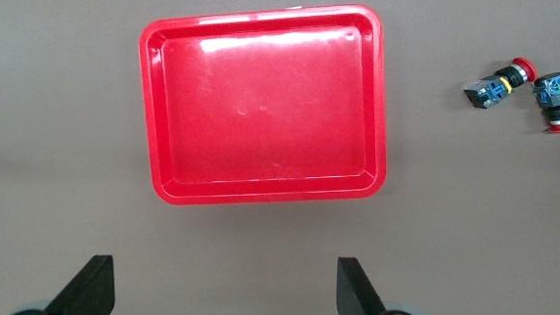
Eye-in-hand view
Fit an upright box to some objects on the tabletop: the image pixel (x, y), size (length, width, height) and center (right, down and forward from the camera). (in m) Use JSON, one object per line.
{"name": "red plastic tray", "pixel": [288, 105], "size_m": [0.326, 0.262, 0.028], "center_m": [-0.024, -0.069, 0.531]}

